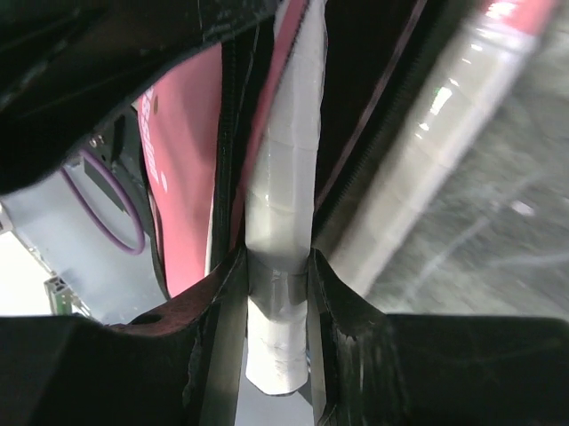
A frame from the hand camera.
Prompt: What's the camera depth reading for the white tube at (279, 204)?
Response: The camera is 12.3 centimeters from the white tube at (279, 204).

